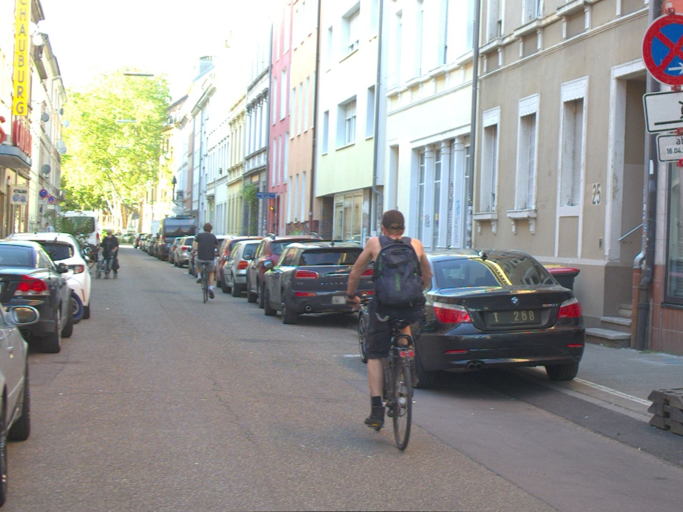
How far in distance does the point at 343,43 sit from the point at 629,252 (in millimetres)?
28461

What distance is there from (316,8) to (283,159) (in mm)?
11383

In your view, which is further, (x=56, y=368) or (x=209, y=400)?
(x=56, y=368)

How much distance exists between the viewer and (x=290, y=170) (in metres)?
62.4

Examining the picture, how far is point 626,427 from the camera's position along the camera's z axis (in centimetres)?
1291

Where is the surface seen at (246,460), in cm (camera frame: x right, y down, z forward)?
(-66, 141, 1011)

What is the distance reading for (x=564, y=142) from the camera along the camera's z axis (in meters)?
24.1

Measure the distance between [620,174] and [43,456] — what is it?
42.5 ft

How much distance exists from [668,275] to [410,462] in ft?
32.1

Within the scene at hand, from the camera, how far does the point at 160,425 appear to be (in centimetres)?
1199

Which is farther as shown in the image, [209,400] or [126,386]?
[126,386]

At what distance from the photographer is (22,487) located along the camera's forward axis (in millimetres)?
8931

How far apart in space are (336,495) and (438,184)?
83.1 ft

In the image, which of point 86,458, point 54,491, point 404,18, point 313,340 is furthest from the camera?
point 404,18

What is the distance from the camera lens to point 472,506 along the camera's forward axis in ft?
28.8

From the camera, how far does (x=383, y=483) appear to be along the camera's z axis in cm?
940

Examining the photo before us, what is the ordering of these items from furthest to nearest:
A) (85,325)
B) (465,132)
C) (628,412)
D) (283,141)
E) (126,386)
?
(283,141), (465,132), (85,325), (126,386), (628,412)

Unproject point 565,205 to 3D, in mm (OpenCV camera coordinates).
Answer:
(3667, -825, 23954)

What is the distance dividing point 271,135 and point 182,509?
63.4 meters

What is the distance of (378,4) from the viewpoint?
41311 mm

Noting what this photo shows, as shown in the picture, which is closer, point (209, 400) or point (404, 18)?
point (209, 400)

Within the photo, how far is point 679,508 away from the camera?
9.13 m

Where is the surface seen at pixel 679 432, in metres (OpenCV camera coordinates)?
(2.82, 1.46, 12.19)
